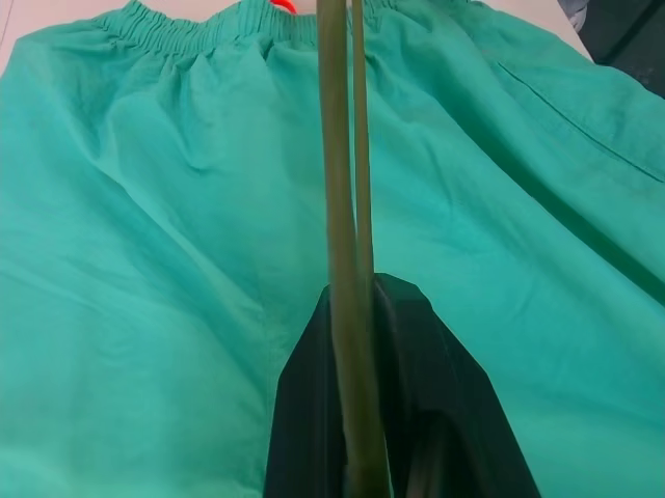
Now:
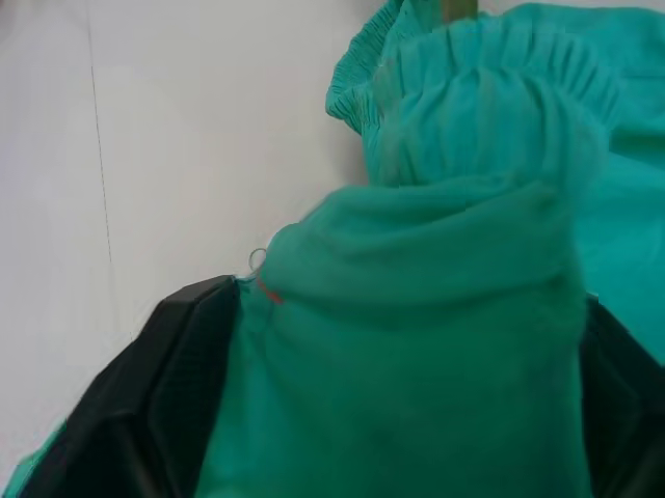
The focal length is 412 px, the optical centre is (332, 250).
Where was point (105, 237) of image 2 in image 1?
out of view
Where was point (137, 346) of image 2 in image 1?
on the gripper
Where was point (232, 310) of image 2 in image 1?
on the gripper
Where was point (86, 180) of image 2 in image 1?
out of view
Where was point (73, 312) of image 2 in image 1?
out of view
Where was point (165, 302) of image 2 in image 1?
on the gripper
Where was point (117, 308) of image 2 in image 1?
out of view
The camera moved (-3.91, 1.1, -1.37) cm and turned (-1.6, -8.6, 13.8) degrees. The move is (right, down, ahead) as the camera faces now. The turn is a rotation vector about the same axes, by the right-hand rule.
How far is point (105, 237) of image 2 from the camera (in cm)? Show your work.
Same point in image 1: out of view, so can't triangulate
Estimated depth: about 30.6 cm
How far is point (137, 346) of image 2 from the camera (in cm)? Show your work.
Same point in image 1: it moves with the camera, so can't triangulate
Estimated depth: about 6.8 cm
